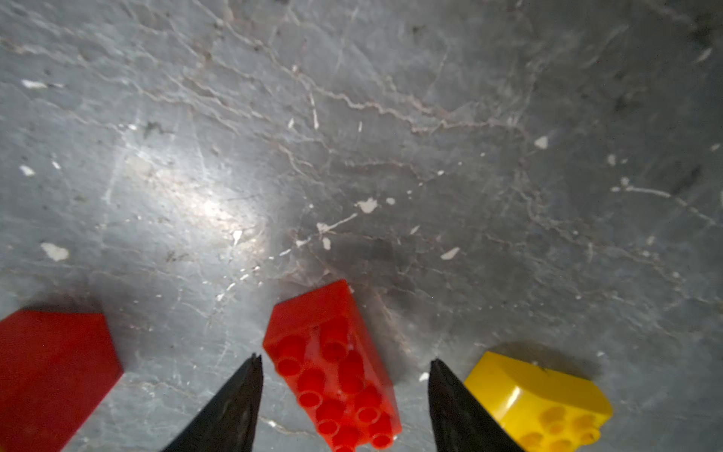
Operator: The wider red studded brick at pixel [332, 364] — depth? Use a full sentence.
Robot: Relative to the camera, the wider red studded brick at pixel [332, 364] sits at a depth of 9 cm.
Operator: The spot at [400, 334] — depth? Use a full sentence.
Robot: Relative to the camera, the spot at [400, 334] sits at a depth of 11 cm.
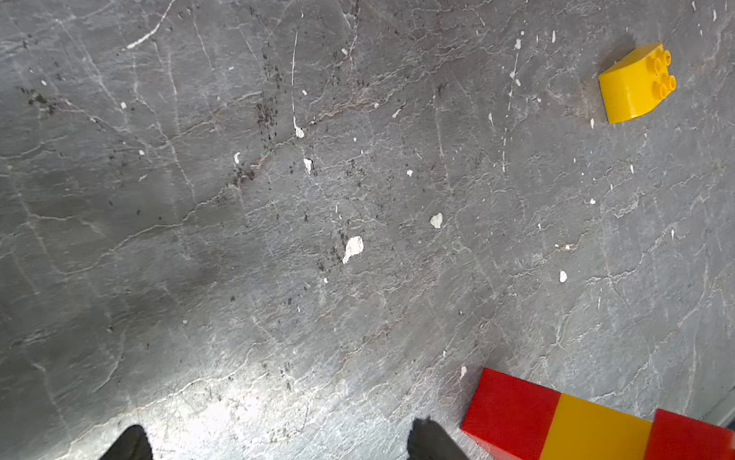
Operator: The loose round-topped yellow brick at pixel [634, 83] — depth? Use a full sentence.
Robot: Relative to the camera, the loose round-topped yellow brick at pixel [634, 83] sits at a depth of 30 cm.
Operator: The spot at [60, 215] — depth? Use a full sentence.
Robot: Relative to the camera, the spot at [60, 215] sits at a depth of 11 cm.
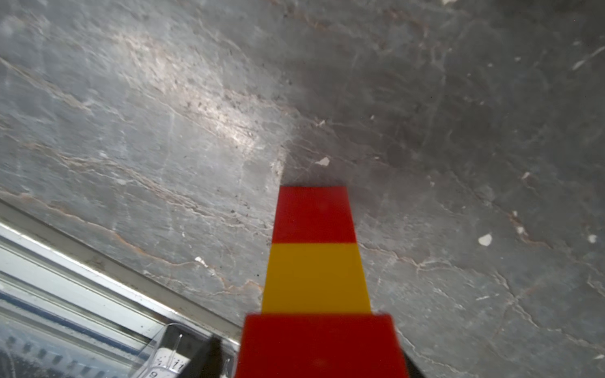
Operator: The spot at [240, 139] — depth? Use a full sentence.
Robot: Relative to the camera, the spot at [240, 139] sits at a depth of 12 cm.
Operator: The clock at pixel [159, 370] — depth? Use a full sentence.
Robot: Relative to the camera, the clock at pixel [159, 370] sits at a depth of 18 cm.
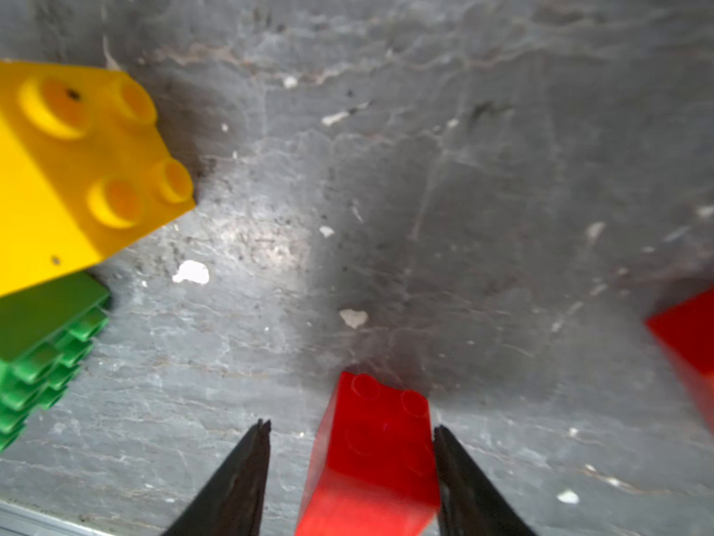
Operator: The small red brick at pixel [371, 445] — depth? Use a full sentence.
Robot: Relative to the camera, the small red brick at pixel [371, 445] sits at a depth of 9 cm.
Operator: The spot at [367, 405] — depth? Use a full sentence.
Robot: Relative to the camera, the spot at [367, 405] sits at a depth of 9 cm.
